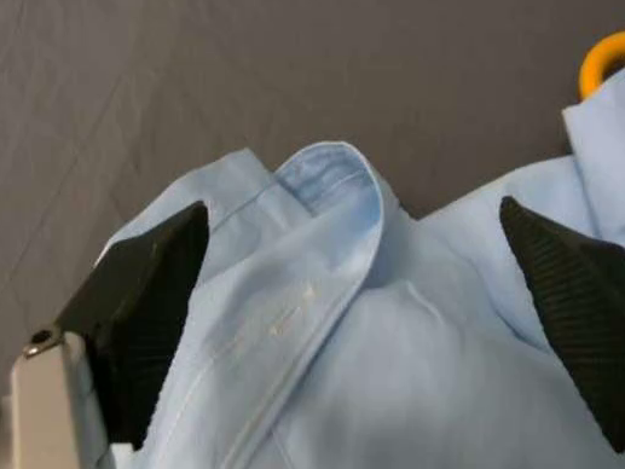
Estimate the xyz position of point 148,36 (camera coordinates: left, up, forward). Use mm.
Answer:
(153, 138, 365)

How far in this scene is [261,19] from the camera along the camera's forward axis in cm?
33.1

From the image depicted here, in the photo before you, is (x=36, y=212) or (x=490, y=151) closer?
(x=490, y=151)

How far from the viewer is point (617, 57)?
204 millimetres

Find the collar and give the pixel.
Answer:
(334, 178)

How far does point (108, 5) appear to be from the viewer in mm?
409

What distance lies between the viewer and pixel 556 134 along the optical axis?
0.222m

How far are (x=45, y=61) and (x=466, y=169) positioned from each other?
411 millimetres

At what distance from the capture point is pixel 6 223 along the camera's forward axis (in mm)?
321

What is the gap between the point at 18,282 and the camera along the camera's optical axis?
294mm

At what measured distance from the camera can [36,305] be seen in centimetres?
28.1

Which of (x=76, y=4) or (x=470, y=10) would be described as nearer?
(x=470, y=10)

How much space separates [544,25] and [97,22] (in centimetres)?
40.6

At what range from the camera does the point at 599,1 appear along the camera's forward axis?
0.253 m

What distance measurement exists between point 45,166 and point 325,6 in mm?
256

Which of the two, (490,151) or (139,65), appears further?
(139,65)

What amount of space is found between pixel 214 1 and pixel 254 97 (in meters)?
0.115

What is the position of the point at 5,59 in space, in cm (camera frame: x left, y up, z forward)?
(32.7, 13.9, 41.8)
